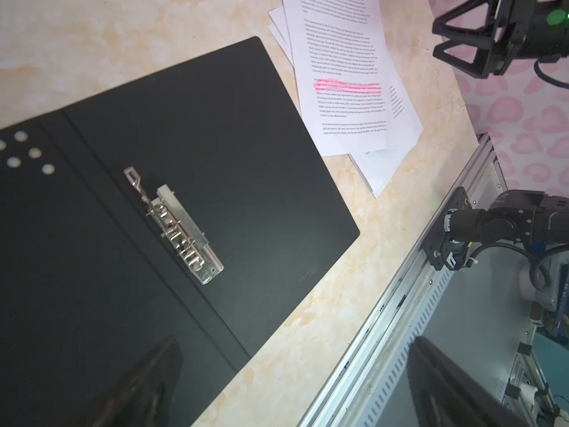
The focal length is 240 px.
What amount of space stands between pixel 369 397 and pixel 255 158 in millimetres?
388

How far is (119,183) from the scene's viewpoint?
24.0 cm

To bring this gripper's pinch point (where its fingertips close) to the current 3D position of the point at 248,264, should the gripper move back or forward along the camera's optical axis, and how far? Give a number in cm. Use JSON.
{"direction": "forward", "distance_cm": 20.1}

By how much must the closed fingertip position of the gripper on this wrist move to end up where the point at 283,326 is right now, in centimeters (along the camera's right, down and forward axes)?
(-0.3, 8.8, 22.3)

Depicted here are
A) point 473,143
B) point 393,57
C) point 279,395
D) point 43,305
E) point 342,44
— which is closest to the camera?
point 43,305

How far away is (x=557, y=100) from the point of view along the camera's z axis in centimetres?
51.1

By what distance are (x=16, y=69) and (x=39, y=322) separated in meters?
0.201

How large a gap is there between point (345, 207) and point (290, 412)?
274 millimetres

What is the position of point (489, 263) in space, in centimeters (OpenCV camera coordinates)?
(52.2, 12.0, 58.7)

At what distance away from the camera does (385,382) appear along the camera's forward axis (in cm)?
39.4

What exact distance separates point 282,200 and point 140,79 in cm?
19.6

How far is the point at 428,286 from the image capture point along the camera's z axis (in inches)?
18.27

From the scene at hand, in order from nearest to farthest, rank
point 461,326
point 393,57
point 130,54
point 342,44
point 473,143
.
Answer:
point 130,54 < point 342,44 < point 393,57 < point 461,326 < point 473,143

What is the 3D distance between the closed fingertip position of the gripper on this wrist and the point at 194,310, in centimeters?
20.4

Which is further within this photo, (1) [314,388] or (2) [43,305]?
(1) [314,388]

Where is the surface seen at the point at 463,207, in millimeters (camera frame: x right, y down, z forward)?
(410, -12, 530)

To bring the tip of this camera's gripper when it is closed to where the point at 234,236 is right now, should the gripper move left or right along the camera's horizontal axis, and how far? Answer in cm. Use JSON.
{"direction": "left", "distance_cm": 6.2}

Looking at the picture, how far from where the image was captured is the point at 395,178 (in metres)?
0.438

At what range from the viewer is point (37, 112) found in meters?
0.216

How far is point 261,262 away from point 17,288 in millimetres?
214

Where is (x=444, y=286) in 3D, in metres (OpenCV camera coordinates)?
(0.338, 0.144, 0.490)

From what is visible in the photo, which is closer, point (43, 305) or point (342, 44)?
point (43, 305)

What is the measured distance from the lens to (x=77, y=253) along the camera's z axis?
22.3cm

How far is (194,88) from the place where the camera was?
27.7 centimetres

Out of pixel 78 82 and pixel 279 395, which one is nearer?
pixel 78 82

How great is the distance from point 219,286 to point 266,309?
6.8 centimetres

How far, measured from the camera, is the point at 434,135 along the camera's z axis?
0.508 metres
